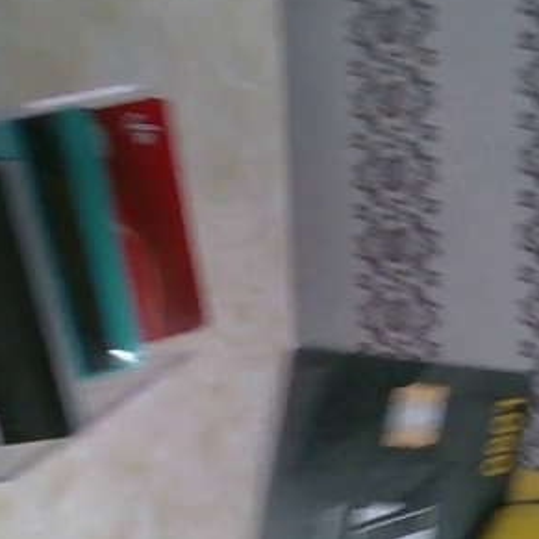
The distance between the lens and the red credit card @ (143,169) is 250 millimeters.
